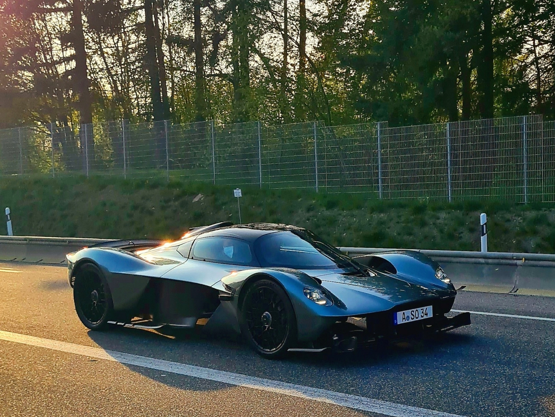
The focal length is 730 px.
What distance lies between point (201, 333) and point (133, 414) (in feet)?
9.13

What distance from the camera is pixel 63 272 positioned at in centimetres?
1545

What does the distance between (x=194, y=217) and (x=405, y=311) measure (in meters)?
17.0

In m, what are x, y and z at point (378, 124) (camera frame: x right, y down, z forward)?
(2.62, -2.16, 18.87)

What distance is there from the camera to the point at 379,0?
77.1 ft

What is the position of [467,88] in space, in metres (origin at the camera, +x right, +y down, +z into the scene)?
(6.18, -3.88, 23.59)

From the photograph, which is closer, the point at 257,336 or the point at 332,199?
the point at 257,336

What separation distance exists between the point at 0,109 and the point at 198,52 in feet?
35.8

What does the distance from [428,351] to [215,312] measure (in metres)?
2.04

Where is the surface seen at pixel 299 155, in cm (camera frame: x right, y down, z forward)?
(63, -149, 2082)

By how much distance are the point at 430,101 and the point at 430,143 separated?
13.2 ft

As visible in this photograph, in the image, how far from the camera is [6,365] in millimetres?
6748

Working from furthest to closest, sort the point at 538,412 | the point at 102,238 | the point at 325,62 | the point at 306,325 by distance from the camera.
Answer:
the point at 325,62
the point at 102,238
the point at 306,325
the point at 538,412

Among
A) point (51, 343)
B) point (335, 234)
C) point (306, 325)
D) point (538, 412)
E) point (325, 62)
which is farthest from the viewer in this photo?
point (325, 62)

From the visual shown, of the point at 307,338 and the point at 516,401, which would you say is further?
the point at 307,338

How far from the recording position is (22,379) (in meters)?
6.24

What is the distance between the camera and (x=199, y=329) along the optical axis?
7591mm

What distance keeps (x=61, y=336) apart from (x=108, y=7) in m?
26.7

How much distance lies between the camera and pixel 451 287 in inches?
283

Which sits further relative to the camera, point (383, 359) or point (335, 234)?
point (335, 234)

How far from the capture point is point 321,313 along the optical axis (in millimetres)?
6128

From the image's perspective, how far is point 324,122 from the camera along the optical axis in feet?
86.8

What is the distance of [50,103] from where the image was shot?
124ft
